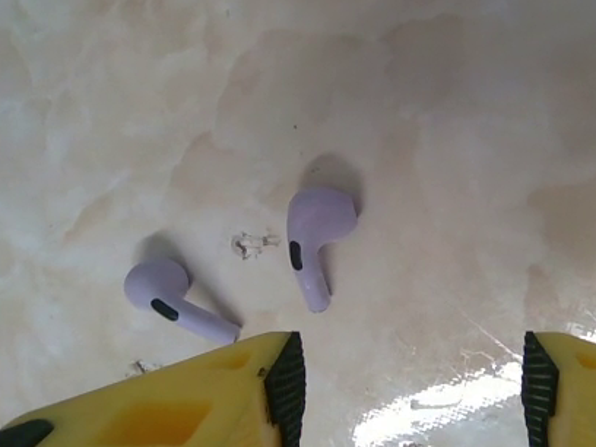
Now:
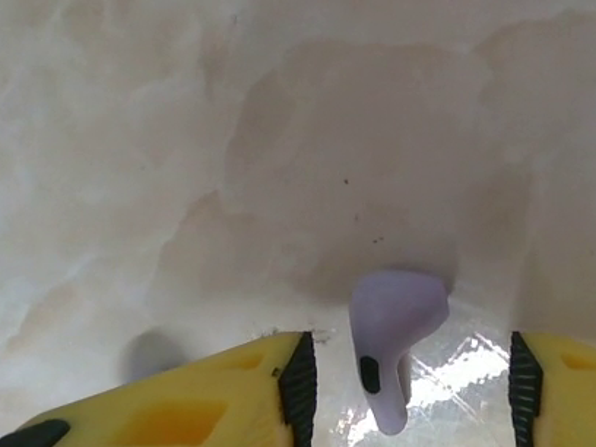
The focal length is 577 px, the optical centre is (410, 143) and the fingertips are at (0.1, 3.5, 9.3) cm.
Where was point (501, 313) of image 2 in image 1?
[397, 226]
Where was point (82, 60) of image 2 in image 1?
[130, 37]
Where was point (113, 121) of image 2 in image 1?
[146, 79]
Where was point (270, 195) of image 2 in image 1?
[245, 134]
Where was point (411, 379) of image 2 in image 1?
[334, 272]
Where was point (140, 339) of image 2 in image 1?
[153, 235]
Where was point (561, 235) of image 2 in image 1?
[438, 171]
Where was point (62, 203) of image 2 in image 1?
[109, 135]
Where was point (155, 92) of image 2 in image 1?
[174, 60]
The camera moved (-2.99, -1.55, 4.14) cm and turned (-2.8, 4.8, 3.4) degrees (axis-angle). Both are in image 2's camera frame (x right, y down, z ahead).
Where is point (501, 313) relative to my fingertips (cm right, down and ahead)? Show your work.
Same point in image 1: (397, 226)
Lens distortion: small
Corrected for the turn = (397, 226) rotated by (2.8, -4.8, -3.4) degrees = (353, 200)
Disparity in x = 353 - 501 = -148 px
Pixels from centre = 353 - 410 = -57 px
Depth = (focal length × move right - pixels from centre × move ahead) / disparity = (577 × (-2.99) - (-57) × 4.14) / (-148) = (-1725.23 - (-235.98)) / (-148) = -1489.25 / (-148) = 10.1 cm
Right of the camera = (x - centre x) × depth / focal length = (501 - 410) × 10.1 / 577 = 1.6 cm
Down from the camera = (y - centre y) × depth / focal length = (313 - 143) × 10.1 / 577 = 3.0 cm
From the fingertips = (right, down, depth) - fingertips = (1.6, 3.0, 10.1) - (0.1, 3.5, 9.3) = (1.5, -0.5, 0.8) cm
Between the fingers? maybe
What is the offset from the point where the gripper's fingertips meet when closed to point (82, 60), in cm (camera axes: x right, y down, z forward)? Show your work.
Same point in image 1: (130, 37)
Lens distortion: small
Corrected for the turn = (130, 37) rotated by (2.8, -4.8, -3.4) degrees = (57, 21)
Disparity in y = 21 - 60 = -39 px
Pixels from centre = 21 - 143 = -122 px
Depth = (focal length × move down - pixels from centre × move ahead) / disparity = (577 × (-1.55) - (-122) × 4.14) / (-39) = (-894.35 - (-505.08)) / (-39) = -389.27 / (-39) = 10.0 cm
Right of the camera = (x - centre x) × depth / focal length = (82 - 410) × 10.0 / 577 = -5.7 cm
Down from the camera = (y - centre y) × depth / focal length = (60 - 143) × 10.0 / 577 = -1.4 cm
From the fingertips = (right, down, depth) - fingertips = (-5.7, -1.4, 10.0) - (0.1, 3.5, 9.3) = (-5.8, -4.9, 0.7) cm
Between the fingers? no
